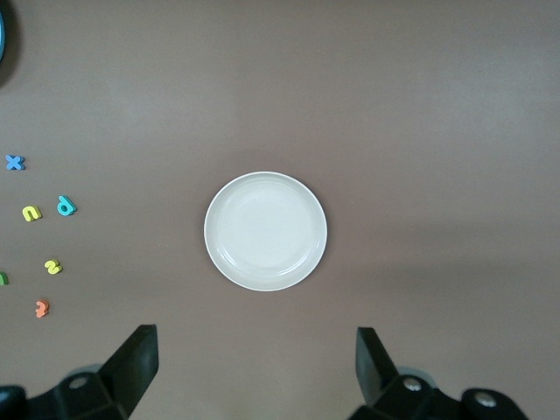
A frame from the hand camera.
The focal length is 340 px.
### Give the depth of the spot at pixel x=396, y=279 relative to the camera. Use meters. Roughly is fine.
0.57 meters

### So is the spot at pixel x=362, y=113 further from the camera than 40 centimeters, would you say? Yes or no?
yes

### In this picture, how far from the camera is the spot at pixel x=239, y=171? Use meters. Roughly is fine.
0.55 meters

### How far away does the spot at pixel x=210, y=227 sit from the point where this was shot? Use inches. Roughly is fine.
22 inches

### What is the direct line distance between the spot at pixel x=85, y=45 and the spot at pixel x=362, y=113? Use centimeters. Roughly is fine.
45 centimeters

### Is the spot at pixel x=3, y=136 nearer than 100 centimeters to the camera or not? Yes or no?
yes

